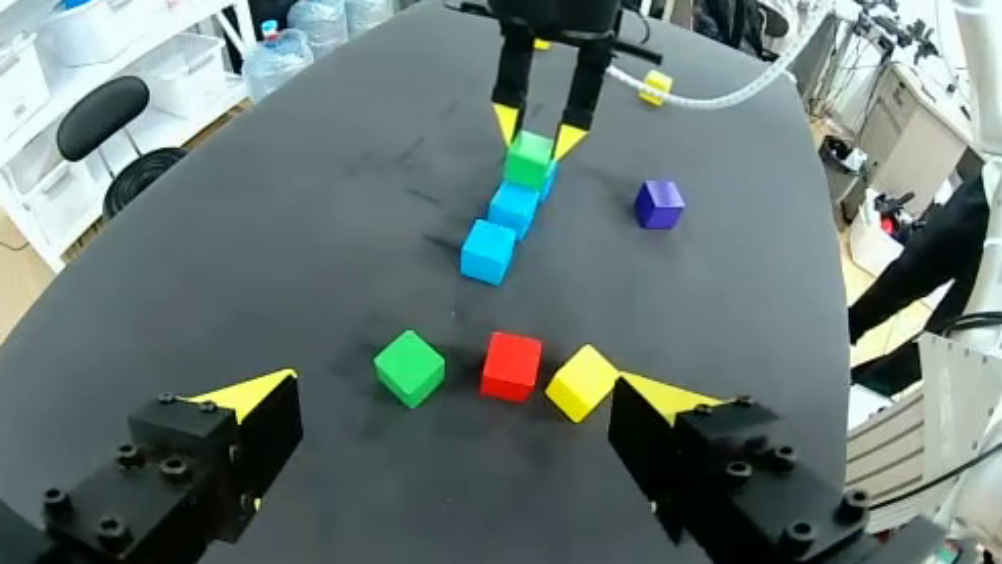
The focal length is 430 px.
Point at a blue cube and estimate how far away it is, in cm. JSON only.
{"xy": [486, 251], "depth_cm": 29.0}
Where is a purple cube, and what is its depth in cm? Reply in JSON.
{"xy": [660, 202], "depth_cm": 32.6}
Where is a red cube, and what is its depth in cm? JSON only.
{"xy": [513, 355], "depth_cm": 23.9}
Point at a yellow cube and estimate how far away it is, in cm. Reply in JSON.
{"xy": [582, 384], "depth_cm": 22.5}
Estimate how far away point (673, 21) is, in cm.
224.9
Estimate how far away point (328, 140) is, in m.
0.41
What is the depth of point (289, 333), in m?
0.27
